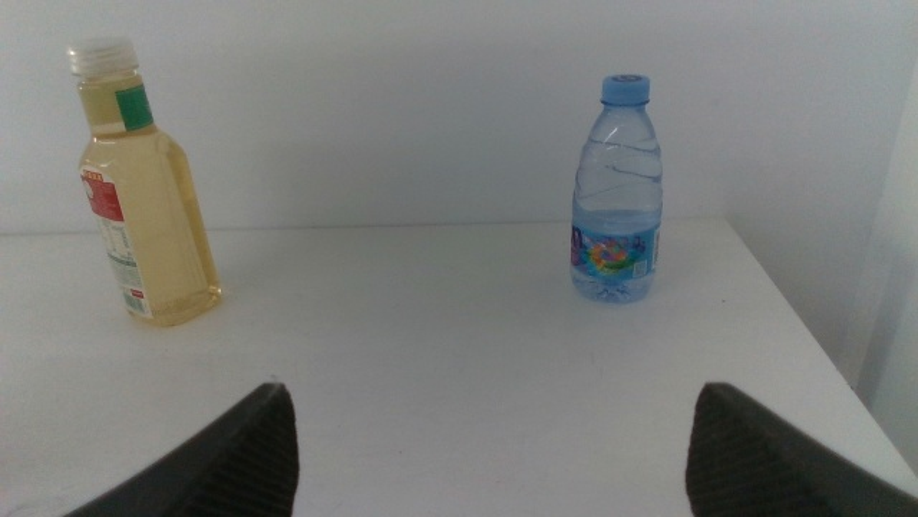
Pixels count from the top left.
The TCP must translate sideways to align with the bottle at 135,173, by 229 mm to the left.
Measured along the approach axis, the fingertips are short of the bottle at 135,173 by 336 mm.
